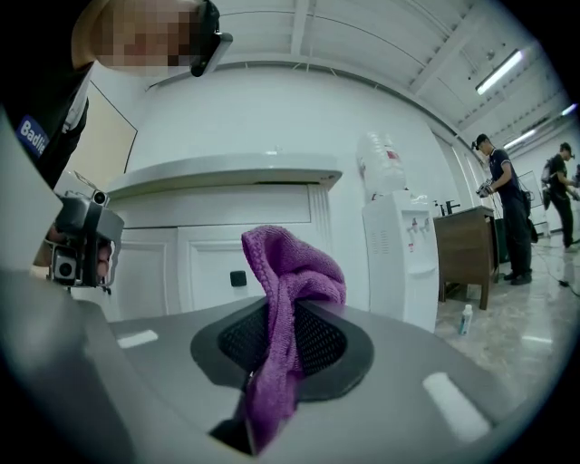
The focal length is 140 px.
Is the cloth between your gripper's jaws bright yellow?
No, the cloth between your gripper's jaws is purple.

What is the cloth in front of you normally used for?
Wiping and drying things.

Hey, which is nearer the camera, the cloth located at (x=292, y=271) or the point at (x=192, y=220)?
cloth located at (x=292, y=271)

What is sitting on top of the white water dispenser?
A large clear water bottle is on top of the water dispenser.

